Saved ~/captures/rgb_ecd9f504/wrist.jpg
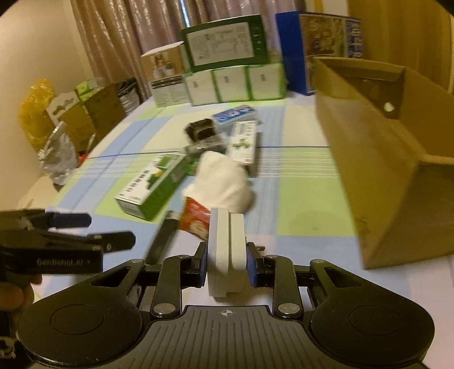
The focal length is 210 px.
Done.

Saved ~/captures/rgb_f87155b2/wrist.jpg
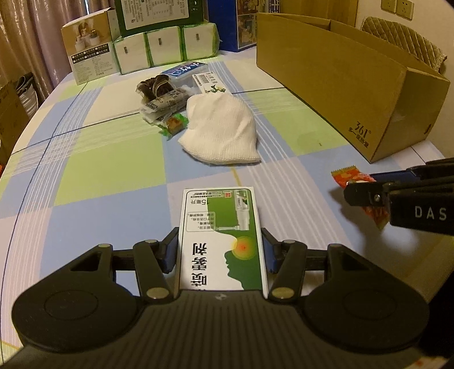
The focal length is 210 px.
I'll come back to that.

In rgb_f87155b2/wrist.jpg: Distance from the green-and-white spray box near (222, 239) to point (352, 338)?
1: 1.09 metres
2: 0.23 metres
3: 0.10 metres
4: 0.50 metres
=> 3: 0.10 metres
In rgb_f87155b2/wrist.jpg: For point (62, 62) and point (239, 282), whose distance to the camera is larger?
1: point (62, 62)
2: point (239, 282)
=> 1: point (62, 62)
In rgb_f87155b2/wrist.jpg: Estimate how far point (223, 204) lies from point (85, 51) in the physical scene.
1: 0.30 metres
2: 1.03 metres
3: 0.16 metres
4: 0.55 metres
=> 4: 0.55 metres
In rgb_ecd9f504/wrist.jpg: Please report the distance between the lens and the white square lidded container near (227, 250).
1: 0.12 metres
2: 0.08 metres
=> 1: 0.12 metres
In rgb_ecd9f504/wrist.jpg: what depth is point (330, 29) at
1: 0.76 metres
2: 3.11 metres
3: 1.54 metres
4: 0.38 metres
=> 4: 0.38 metres
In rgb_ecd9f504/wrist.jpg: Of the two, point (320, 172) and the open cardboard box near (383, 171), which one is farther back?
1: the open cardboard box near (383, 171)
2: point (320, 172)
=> 2: point (320, 172)
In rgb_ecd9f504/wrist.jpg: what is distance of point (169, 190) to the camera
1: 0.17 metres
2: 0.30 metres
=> 2: 0.30 metres
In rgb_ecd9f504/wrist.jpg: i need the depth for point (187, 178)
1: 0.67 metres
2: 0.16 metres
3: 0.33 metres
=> 3: 0.33 metres
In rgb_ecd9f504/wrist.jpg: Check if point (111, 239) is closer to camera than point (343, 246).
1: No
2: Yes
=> 2: Yes
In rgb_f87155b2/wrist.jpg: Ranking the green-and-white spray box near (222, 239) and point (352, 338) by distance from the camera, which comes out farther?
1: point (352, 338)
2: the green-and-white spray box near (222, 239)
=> 2: the green-and-white spray box near (222, 239)
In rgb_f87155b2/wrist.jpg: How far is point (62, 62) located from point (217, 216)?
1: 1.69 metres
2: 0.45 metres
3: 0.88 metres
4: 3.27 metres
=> 1: 1.69 metres
